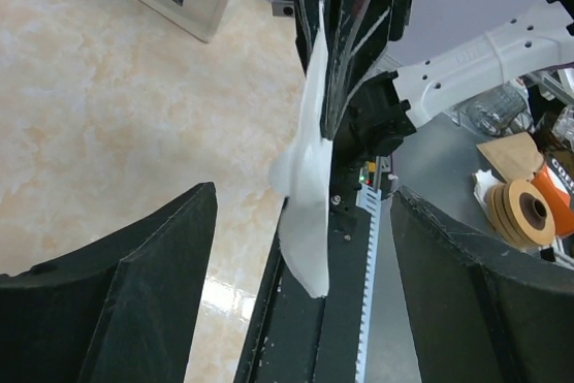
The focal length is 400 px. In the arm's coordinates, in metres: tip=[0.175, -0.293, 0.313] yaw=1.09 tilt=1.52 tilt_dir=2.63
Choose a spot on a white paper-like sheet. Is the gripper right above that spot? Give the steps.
White paper-like sheet: pixel (300, 171)
Spot straight below the gripper: (301, 195)
Error right in the picture ≈ -0.007 m
Error up in the picture ≈ 0.001 m
Picture right, in the arm's axes = (cos(yaw), sin(yaw)) = (cos(1.09), sin(1.09)) = (0.462, 0.887)
Picture up, in the arm's axes = (-sin(yaw), cos(yaw)) = (-0.887, 0.462)
Move = error right · picture right + error up · picture up = -0.007 · (0.462, 0.887) + 0.001 · (-0.887, 0.462) = (-0.004, -0.006) m
Target = tip + move = (0.175, -0.293) + (-0.004, -0.006) = (0.171, -0.299) m
Distance to move = √((-0.004)² + (-0.006)²) = 0.007 m
Lined up (within 0.02 m)? 0.007 < 0.02, so yes
